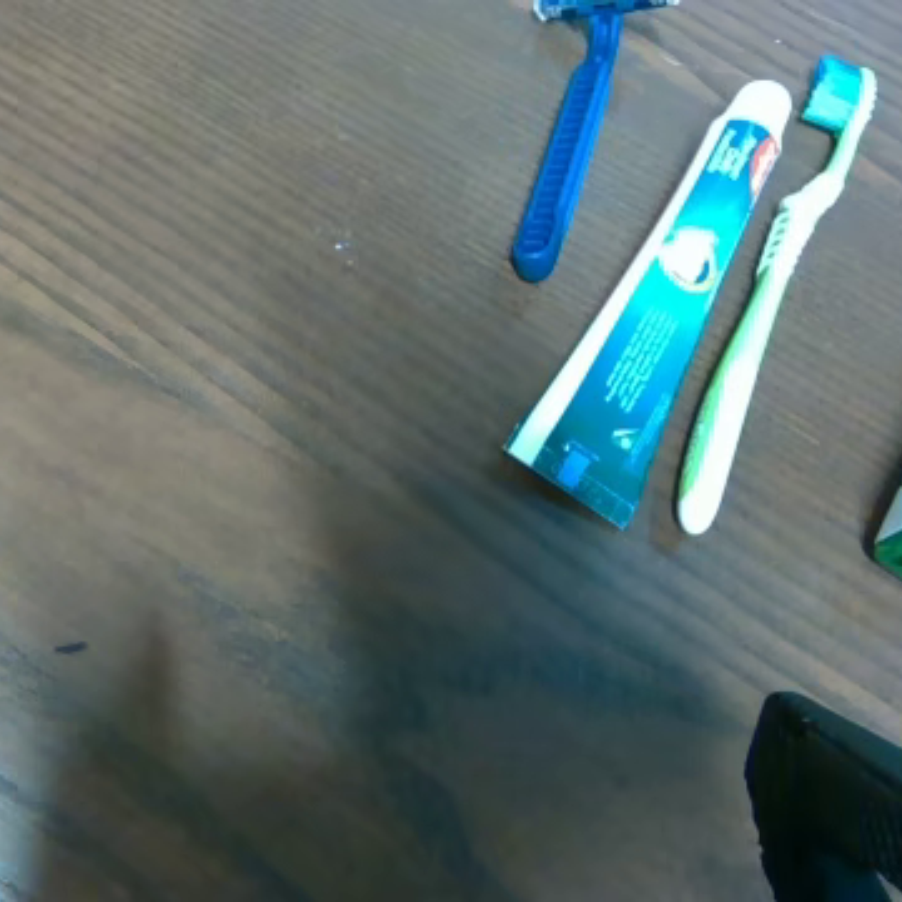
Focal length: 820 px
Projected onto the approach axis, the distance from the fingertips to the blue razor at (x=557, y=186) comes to 6 inches.
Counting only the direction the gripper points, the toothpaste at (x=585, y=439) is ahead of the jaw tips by 4 inches.
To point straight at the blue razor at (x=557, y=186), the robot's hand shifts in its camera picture up.
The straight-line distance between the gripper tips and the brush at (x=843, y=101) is 10 inches.
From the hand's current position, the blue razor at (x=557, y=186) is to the right.
